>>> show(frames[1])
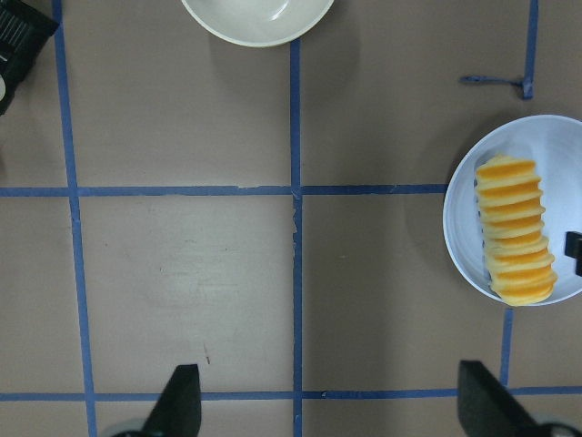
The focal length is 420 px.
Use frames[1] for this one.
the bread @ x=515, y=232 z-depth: 42.0 centimeters
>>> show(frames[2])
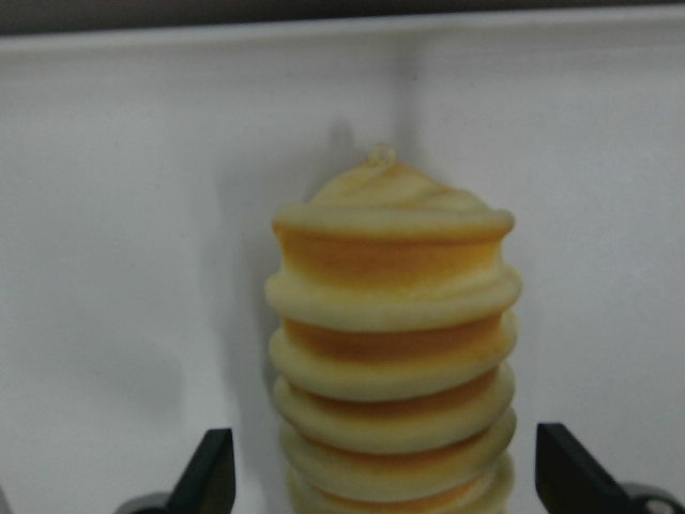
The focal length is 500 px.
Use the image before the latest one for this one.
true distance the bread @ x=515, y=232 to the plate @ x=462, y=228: 5.3 centimeters
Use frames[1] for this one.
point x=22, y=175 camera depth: 44.6 centimeters
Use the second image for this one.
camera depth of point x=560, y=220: 14.7 centimeters
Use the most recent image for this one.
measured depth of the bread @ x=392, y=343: 10.8 centimeters
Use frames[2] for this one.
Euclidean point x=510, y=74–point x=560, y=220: 4.6 centimeters
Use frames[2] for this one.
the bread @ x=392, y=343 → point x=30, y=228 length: 10.0 centimeters
